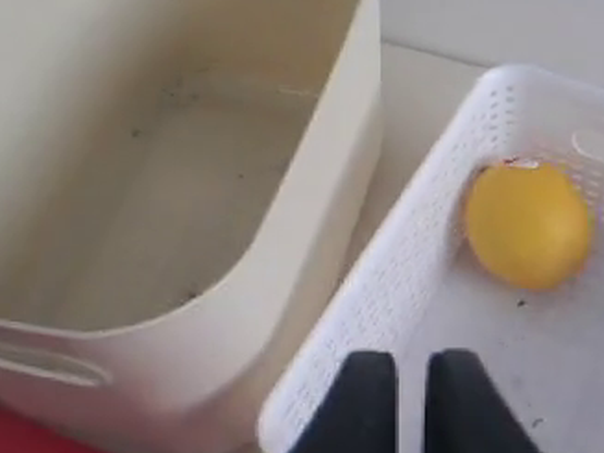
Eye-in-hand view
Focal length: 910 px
1. distance camera the spot at pixel (130, 337)
Answer in cm.
30.3 cm
2. hey which is further back, the spot at pixel (283, 117) or the spot at pixel (96, 394)
The spot at pixel (283, 117)
3. Give me the direct distance from the spot at pixel (181, 337) to the spot at pixel (401, 217). Answer in cm.
10.9 cm
4. Give the depth of the spot at pixel (181, 337) relative to the camera. Answer in cm.
31.5 cm
5. Is the spot at pixel (108, 24) or the spot at pixel (401, 217) the nearer one?
The spot at pixel (401, 217)
